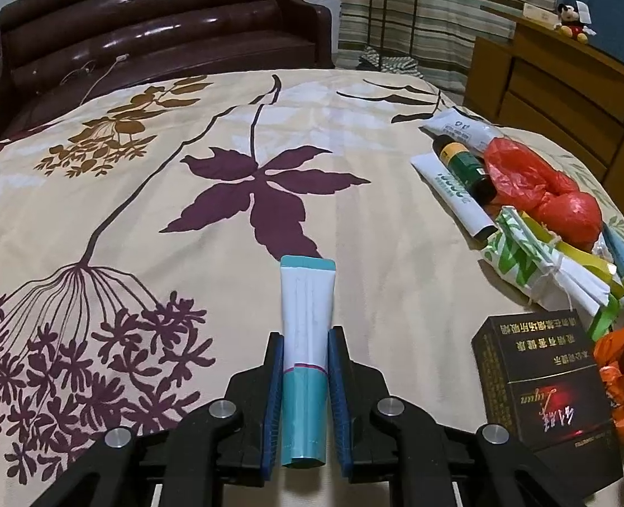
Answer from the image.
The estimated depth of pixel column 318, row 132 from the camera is 269 mm.
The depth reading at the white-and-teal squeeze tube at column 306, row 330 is 120 mm.
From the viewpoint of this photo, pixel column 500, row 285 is 167 mm away.
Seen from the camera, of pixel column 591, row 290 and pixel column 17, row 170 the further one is pixel column 17, row 170.
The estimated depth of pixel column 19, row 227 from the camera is 187 mm.
